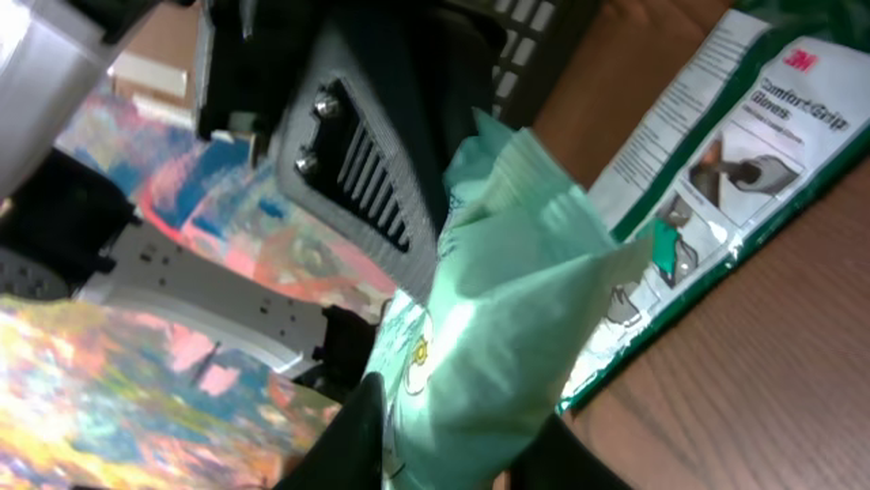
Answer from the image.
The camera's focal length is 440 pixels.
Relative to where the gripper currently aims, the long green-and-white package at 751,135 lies 16.7 cm right and 2.7 cm up.
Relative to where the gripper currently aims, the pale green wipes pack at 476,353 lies 0.7 cm right and 2.7 cm up.
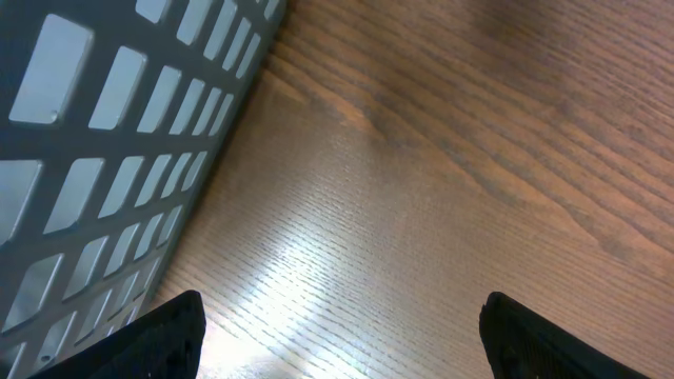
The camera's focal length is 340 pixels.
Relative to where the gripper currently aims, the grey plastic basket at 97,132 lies 7.1 cm left and 4.3 cm up.
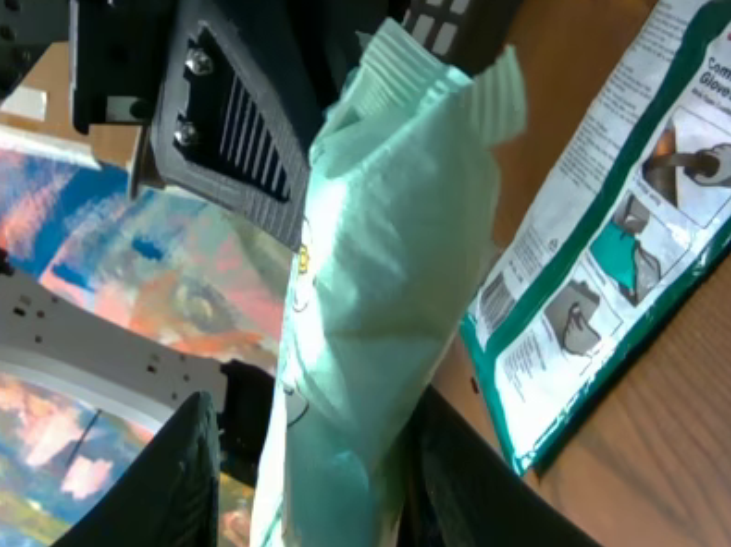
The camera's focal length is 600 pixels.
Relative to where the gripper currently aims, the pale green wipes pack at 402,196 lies 1.3 cm right and 4.3 cm up.
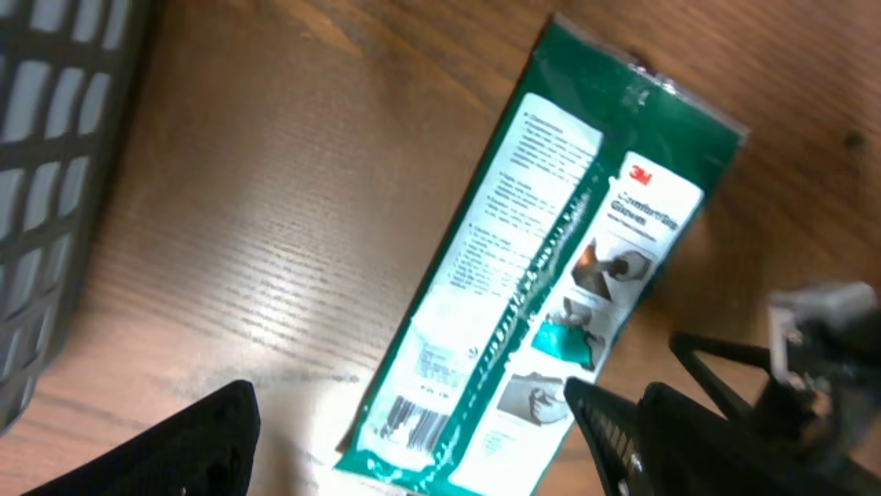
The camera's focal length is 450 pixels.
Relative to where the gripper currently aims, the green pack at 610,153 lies 9.7 cm right and 0.8 cm up.
